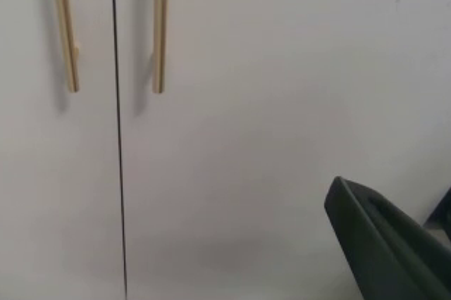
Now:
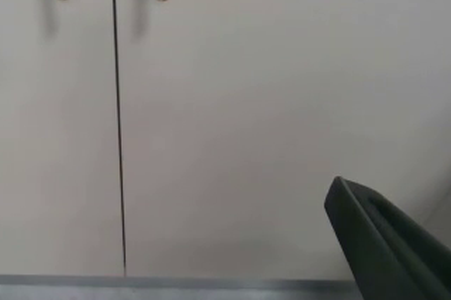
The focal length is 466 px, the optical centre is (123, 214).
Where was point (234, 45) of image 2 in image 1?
[222, 122]
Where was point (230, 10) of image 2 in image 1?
[218, 96]
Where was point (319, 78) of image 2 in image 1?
[296, 146]
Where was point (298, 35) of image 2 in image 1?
[277, 115]
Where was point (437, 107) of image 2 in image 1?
[402, 169]
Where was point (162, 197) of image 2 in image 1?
[160, 240]
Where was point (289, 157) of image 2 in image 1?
[273, 208]
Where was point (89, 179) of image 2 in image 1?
[94, 225]
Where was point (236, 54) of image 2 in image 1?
[223, 128]
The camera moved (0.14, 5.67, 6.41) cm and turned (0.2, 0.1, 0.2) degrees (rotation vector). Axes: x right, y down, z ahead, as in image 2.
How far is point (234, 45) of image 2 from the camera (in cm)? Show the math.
In image 1: (222, 122)
Lens distortion: small
Corrected for the turn = (222, 122) rotated by (-0.2, -0.1, -0.2) degrees = (221, 123)
Shift in y = 123 - 45 = 78 px
Pixels from centre = 123 - 214 = -91 px
Depth = (focal length · move down - pixels from centre · move ahead) / shift = (466 · 5.67 - (-91) · 6.41) / 78 = (2642.22 - (-583.31)) / 78 = 3225.53 / 78 = 41.4 cm
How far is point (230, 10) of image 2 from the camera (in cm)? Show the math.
In image 1: (218, 96)
Lens distortion: small
Corrected for the turn = (218, 96) rotated by (-0.2, -0.1, -0.2) degrees = (217, 97)
Shift in y = 97 - 10 = 87 px
Pixels from centre = 97 - 214 = -117 px
Depth = (focal length · move down - pixels from centre · move ahead) / shift = (466 · 5.67 - (-117) · 6.41) / 87 = (2642.22 - (-749.97)) / 87 = 3392.19 / 87 = 39.0 cm
